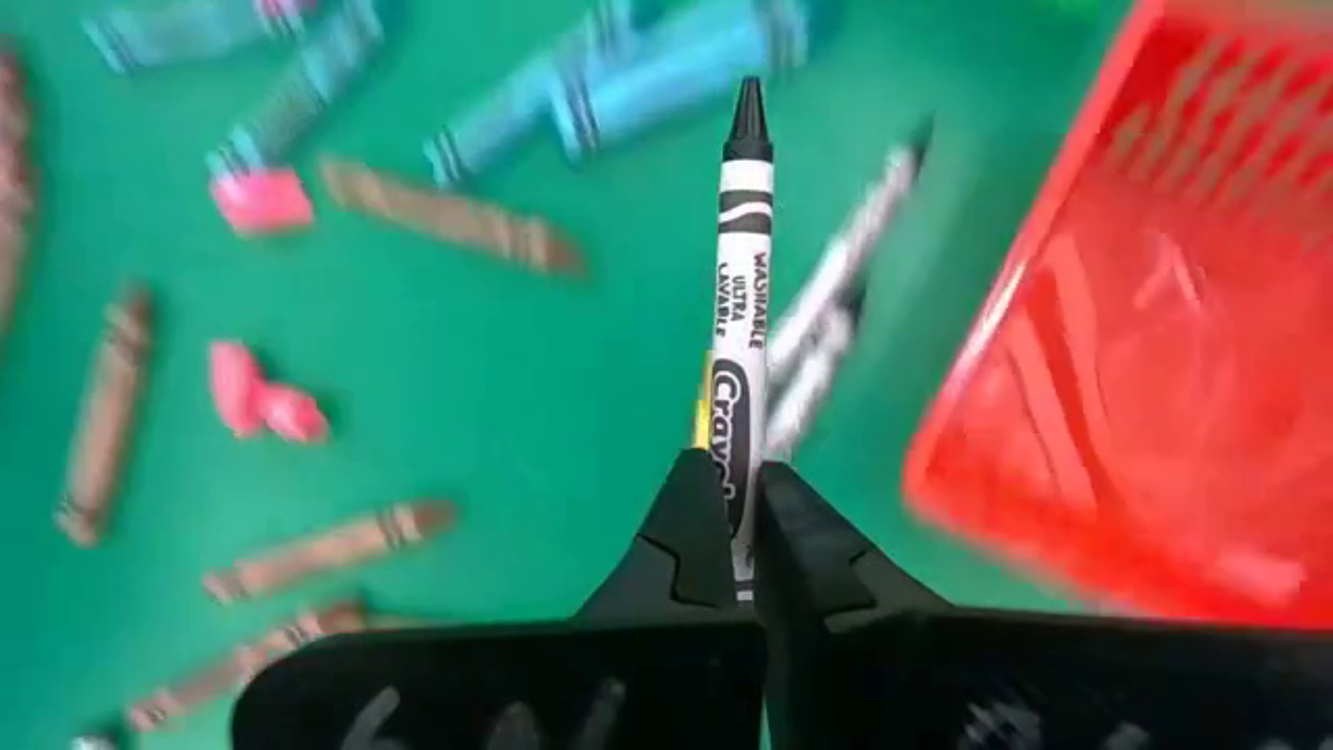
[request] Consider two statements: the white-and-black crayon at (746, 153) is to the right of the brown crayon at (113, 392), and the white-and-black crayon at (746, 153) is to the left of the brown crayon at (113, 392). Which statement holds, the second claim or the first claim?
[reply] the first claim
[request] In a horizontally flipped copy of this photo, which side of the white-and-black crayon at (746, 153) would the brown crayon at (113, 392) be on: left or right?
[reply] right
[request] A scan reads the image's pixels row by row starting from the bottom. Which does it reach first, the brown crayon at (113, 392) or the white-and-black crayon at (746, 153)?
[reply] the brown crayon
